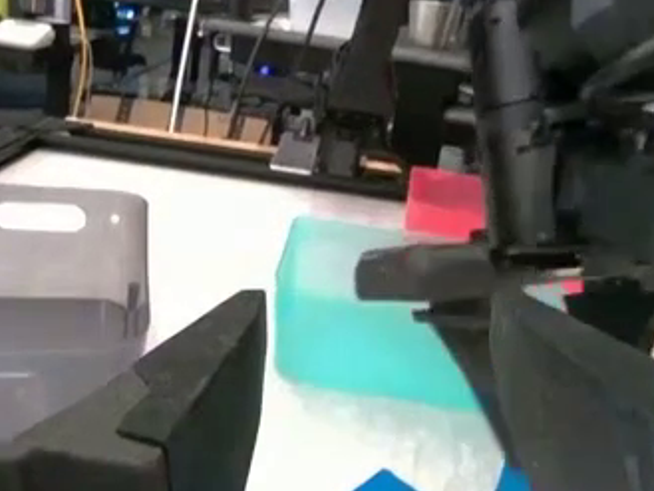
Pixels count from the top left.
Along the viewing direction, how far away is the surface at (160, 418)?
6.6 cm
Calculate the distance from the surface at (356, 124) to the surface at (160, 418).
69.1 cm
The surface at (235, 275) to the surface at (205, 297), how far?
4.6 cm
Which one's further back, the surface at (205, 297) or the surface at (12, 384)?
The surface at (205, 297)
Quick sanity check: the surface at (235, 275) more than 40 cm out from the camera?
Yes
